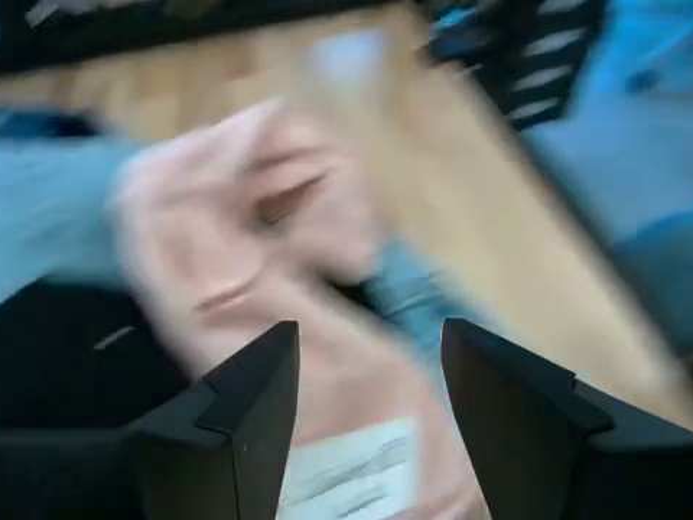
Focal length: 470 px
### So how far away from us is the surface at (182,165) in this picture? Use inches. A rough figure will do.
Its depth is about 6 inches.

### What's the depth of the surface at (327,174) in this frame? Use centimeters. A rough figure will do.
Close to 18 centimeters.

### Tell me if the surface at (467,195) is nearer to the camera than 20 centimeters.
no

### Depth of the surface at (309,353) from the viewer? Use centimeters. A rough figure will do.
Depth: 16 centimeters.

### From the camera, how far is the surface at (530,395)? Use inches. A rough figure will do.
The depth is 3 inches.

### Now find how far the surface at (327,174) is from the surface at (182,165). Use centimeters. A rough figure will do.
Roughly 5 centimeters in a straight line.

